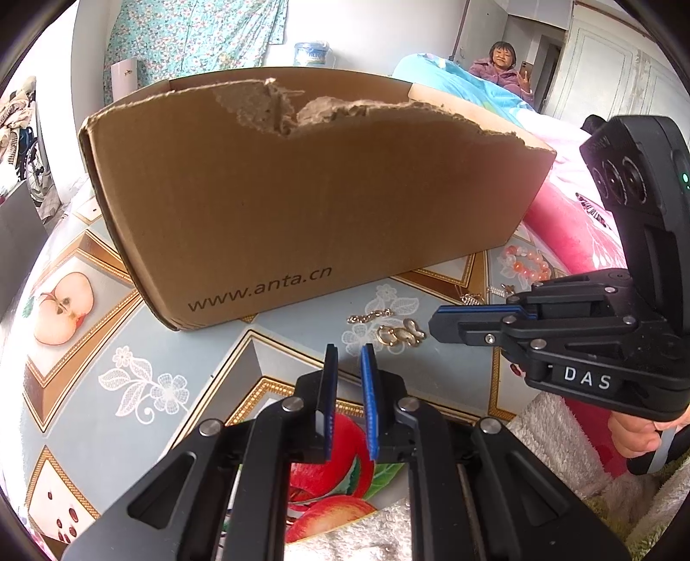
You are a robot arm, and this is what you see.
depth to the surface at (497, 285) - 19 cm.
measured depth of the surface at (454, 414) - 12 cm.
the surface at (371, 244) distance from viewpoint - 14 cm.
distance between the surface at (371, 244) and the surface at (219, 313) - 9 cm.
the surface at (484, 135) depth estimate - 10 cm.
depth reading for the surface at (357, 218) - 12 cm.
